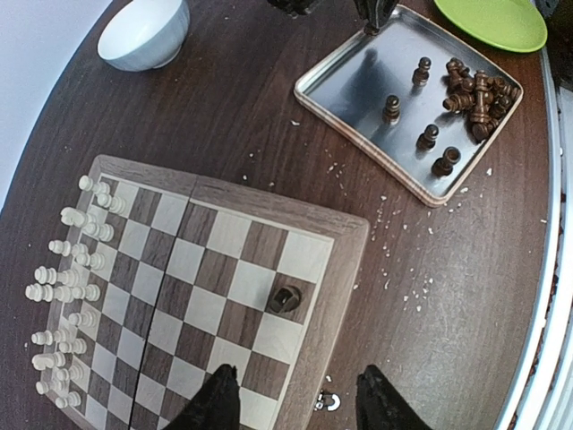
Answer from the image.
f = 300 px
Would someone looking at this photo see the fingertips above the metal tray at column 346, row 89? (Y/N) N.
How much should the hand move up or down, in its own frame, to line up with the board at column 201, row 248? The TCP, moving up or down in the tool frame to center on the board at column 201, row 248, needs to go 24 mm down.
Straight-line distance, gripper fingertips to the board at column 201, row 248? Measured at the fingertips, my distance to the board at column 201, row 248 is 156 mm.
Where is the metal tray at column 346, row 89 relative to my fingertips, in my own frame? The arm brings its fingertips to the metal tray by translating the gripper 45 mm to the right, 94 mm up and 226 mm forward.
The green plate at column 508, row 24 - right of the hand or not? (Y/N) Y.
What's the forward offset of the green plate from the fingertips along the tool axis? The gripper's remaining advance to be level with the green plate is 261 mm.
